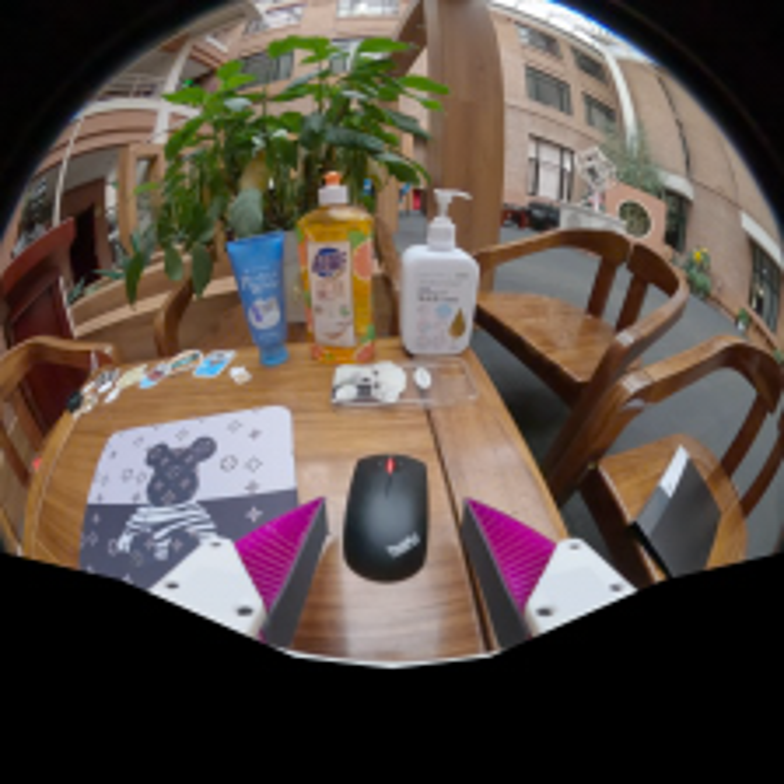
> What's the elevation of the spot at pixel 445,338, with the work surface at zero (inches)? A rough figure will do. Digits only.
1
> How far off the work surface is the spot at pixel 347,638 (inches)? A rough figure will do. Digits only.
0
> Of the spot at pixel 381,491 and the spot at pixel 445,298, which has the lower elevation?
spot at pixel 381,491
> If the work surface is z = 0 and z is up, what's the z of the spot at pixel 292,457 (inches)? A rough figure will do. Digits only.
0
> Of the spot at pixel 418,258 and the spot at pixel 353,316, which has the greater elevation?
spot at pixel 418,258
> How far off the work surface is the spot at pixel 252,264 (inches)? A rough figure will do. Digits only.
5
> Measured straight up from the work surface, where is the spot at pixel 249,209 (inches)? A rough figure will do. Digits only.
7
